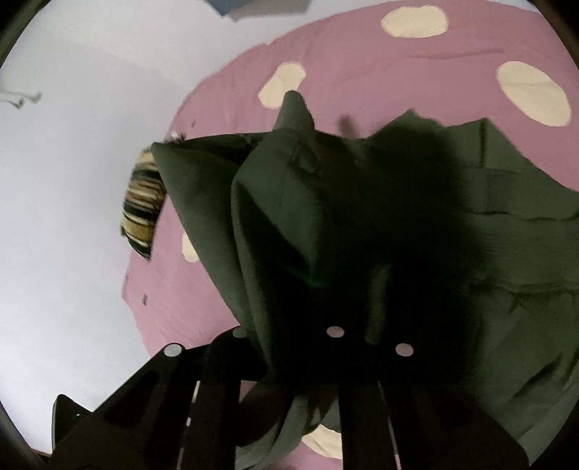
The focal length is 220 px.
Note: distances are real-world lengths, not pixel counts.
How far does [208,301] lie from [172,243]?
0.760ft

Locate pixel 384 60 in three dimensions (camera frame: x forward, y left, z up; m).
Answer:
(0.203, -0.123, 0.231)

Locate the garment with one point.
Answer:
(325,216)

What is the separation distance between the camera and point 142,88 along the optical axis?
69.6 cm

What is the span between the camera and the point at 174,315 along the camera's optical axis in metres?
0.415

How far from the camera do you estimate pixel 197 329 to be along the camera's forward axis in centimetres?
34.8

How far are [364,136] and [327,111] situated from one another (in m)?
0.073

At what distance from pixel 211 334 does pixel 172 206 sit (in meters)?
0.374

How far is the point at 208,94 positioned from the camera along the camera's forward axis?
529mm

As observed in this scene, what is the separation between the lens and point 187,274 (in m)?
0.404

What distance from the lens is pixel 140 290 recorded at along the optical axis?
2.048 ft

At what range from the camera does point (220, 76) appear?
1.683 ft

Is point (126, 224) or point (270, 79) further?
point (126, 224)

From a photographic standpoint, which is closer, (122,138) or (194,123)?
(194,123)

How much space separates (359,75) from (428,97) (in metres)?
0.102

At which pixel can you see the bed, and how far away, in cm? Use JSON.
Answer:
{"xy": [362, 65], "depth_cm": 22.5}

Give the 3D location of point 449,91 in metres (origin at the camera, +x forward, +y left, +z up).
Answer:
(0.153, -0.172, 0.156)

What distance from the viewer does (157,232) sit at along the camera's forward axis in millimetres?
577

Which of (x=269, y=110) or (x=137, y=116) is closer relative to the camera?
(x=269, y=110)
